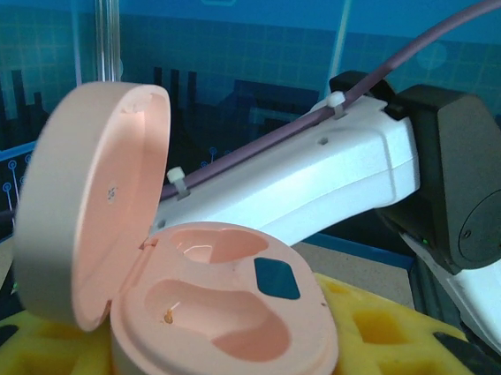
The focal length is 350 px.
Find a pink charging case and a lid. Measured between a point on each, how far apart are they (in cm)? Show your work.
Pink charging case: at (181, 296), depth ≈ 6.3 cm
Lid: at (97, 118), depth ≈ 5.2 cm
Offset across the image ≈ 3.3 cm
Depth offset = 6.3 − 5.2 = 1.1 cm
Distance = √(offset across the image² + depth offset²) = √(3.3² + 1.1²) = 3.5 cm
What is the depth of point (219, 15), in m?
0.681
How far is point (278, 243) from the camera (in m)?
0.084
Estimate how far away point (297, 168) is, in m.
0.171
